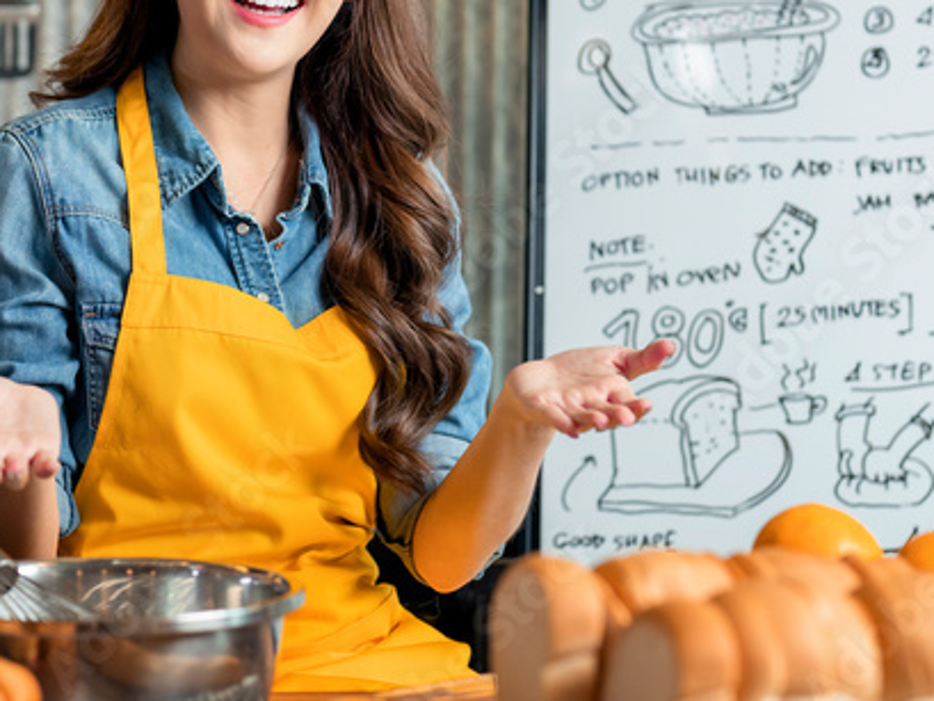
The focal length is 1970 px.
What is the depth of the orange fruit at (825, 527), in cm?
128.5
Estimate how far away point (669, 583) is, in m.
1.093
